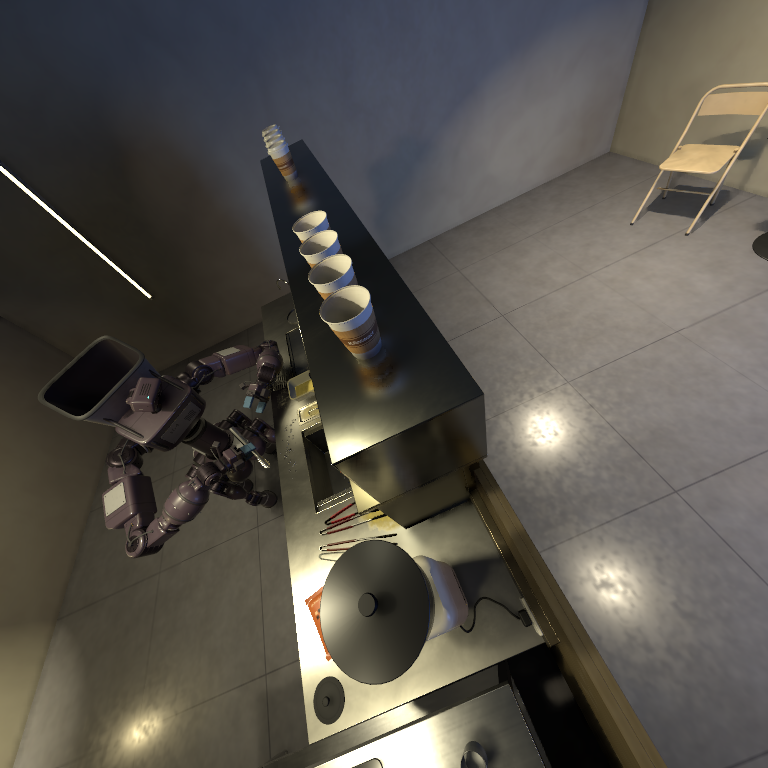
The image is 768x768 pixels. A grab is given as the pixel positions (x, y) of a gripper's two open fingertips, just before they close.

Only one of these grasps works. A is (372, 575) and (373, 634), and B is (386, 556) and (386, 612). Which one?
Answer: A

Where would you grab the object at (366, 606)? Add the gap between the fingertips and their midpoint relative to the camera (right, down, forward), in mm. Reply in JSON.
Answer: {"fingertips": [[370, 585], [371, 624]], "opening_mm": 51, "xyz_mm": [-21, 356, 482]}

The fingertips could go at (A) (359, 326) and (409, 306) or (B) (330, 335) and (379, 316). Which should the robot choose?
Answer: B

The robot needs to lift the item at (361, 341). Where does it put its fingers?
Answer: [[334, 340], [380, 315]]

